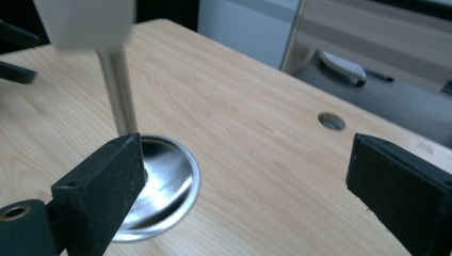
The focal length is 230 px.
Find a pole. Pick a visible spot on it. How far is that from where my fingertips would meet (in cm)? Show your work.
Where the fingertips would meet: at (243, 141), depth ≈ 11.2 cm
Pole: at (119, 96), depth ≈ 19.3 cm
Ahead = object depth − fingertip depth = 19.3 − 11.2 = 8.1 cm
Right of the fingertips ≈ -9.7 cm
Down from the fingertips ≈ -3.3 cm
Total distance = √(ahead² + right² + down²) = √(8.1² + (-9.7)² + (-3.3)²) = 13.1 cm
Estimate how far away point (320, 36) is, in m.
1.340
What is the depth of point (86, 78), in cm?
41.9
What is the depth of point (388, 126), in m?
0.422
